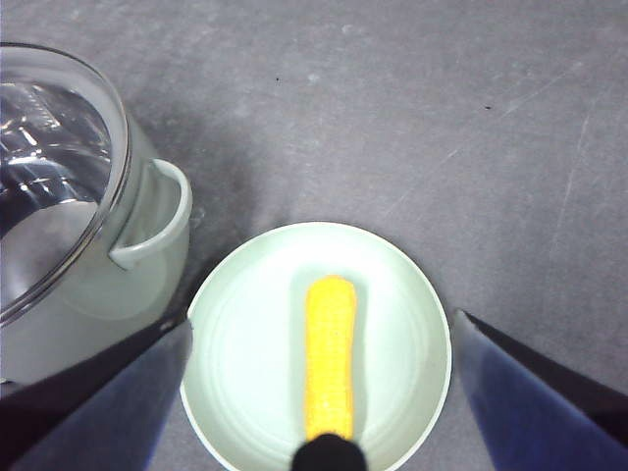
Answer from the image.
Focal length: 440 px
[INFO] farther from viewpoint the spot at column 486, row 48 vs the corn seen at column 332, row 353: spot at column 486, row 48
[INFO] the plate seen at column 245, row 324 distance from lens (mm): 360
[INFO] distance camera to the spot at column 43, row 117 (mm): 366
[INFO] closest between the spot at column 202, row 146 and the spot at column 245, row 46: spot at column 202, row 146
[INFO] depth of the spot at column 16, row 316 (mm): 233
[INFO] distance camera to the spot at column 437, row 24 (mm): 526
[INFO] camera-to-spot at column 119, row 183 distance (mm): 264
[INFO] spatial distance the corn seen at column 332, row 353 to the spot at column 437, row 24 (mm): 417
